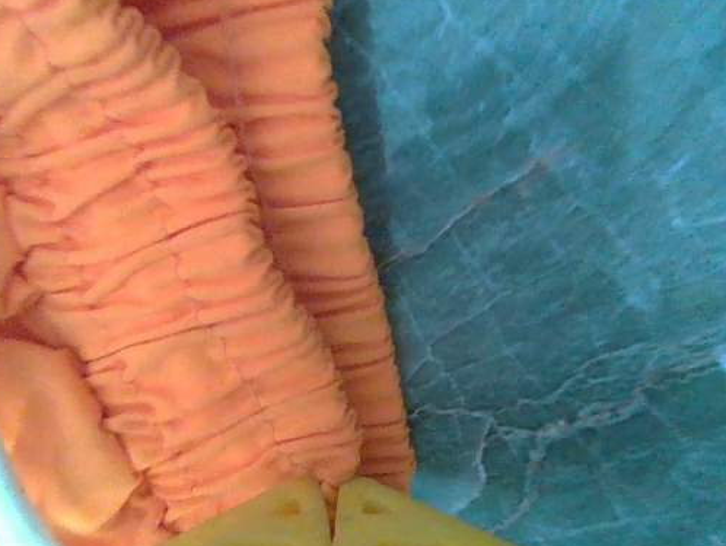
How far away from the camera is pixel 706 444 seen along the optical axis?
88 millimetres

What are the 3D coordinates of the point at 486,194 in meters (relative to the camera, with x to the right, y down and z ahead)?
(0.018, -0.012, 0.087)

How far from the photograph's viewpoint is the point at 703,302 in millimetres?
83

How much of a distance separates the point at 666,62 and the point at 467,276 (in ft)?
0.129

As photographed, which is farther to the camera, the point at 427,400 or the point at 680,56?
the point at 427,400

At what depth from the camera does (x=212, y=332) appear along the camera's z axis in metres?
0.082

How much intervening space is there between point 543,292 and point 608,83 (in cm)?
3.1

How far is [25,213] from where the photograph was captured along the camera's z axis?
7.9cm

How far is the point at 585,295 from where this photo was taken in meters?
0.087

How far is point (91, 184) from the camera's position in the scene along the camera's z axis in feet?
0.252

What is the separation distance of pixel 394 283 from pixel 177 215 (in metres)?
0.036

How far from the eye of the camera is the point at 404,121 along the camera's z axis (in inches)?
3.43

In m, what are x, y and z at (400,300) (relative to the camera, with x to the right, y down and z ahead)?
(0.006, 0.004, 0.094)

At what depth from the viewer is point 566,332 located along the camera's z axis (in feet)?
0.292

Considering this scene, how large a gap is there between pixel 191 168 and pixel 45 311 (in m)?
0.033

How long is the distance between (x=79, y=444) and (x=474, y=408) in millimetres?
64

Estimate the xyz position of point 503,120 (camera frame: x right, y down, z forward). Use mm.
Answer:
(20, -22, 84)

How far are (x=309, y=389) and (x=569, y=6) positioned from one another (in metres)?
0.064

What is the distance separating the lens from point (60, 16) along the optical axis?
0.068 meters

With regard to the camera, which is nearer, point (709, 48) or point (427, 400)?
point (709, 48)
